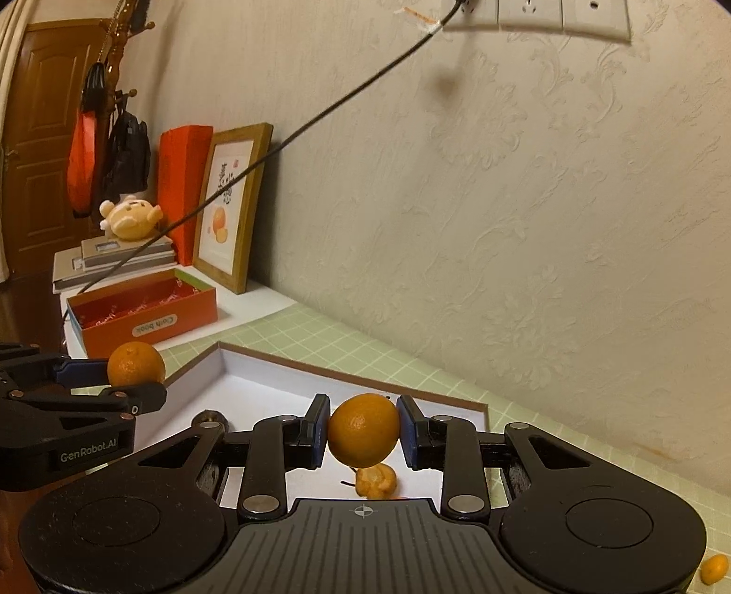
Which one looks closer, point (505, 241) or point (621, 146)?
point (621, 146)

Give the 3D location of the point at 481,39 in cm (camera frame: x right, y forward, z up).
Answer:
(15.4, 35.7, 34.9)

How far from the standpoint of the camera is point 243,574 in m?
0.037

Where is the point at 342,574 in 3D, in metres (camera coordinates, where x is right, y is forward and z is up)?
(-0.003, 0.039, -0.040)

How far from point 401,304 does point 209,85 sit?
83.7 cm

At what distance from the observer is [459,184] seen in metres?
0.438

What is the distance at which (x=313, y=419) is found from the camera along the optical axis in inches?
4.20

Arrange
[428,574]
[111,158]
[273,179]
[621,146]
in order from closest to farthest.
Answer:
1. [428,574]
2. [621,146]
3. [273,179]
4. [111,158]

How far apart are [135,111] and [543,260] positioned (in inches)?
74.54

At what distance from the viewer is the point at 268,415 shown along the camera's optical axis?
358 mm

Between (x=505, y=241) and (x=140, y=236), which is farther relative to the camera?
(x=140, y=236)

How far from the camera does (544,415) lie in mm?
415

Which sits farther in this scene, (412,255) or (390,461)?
(412,255)

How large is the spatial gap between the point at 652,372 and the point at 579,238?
190 mm

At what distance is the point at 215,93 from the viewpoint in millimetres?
786

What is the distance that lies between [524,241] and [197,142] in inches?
30.45

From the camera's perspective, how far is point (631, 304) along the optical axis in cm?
32.1

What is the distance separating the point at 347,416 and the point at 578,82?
43.5 cm

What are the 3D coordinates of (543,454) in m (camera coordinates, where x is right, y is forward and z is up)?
(0.046, 0.075, -0.040)

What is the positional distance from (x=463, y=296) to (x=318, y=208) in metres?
0.306

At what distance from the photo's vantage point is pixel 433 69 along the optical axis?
1.360 feet

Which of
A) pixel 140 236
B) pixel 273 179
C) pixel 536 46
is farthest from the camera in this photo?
pixel 140 236

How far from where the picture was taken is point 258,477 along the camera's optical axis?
0.209ft
